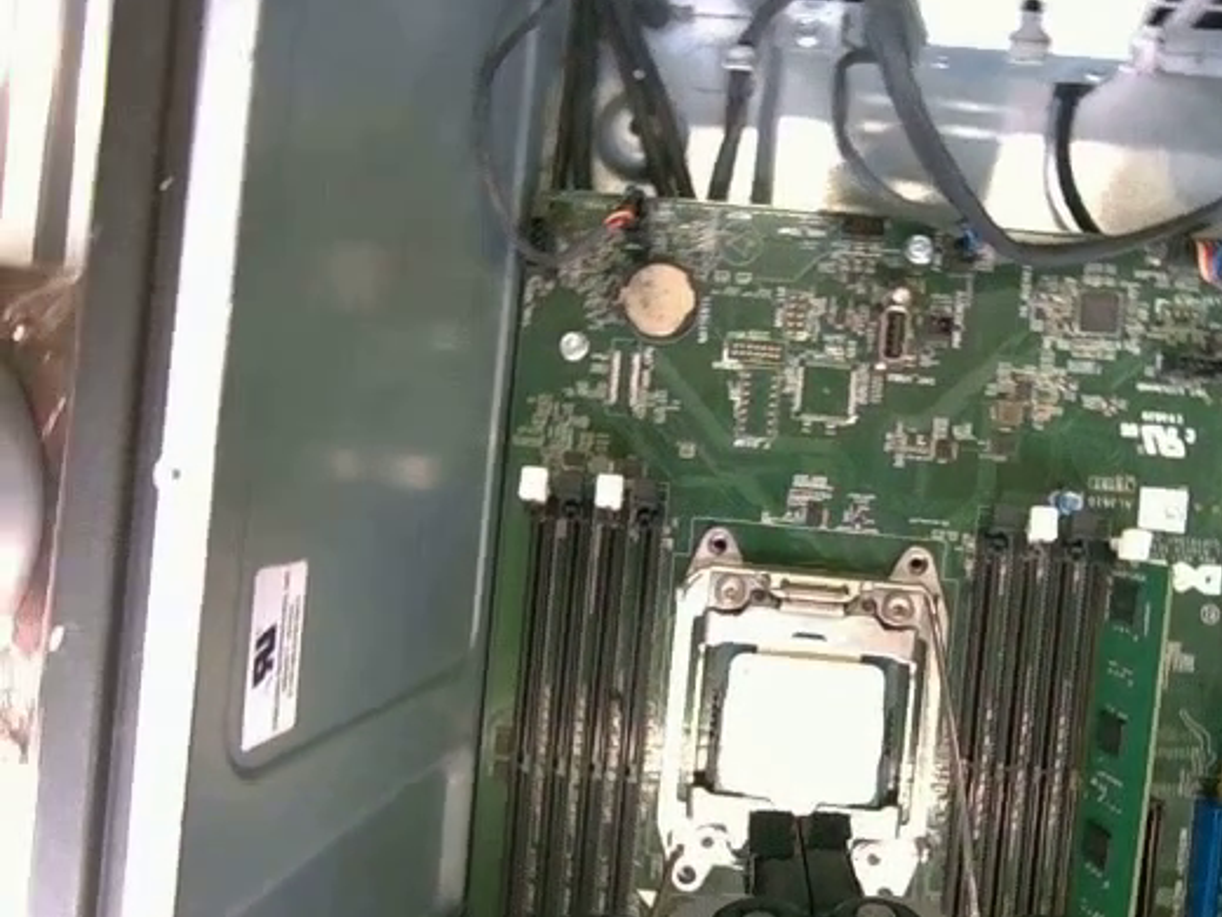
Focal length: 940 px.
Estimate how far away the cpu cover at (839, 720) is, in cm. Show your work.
Actual span ≈ 8.0 cm
Opposite edges: (666, 707), (952, 729)
Apparent span = √((952 − 666)² + (729 − 707)²) = 287 px
Distance from the camera = focal length × actual span / apparent span = 940 × 8.0 / 287 = 26.2 cm
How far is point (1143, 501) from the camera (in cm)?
25.8
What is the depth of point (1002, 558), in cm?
25.7
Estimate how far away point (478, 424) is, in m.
0.248
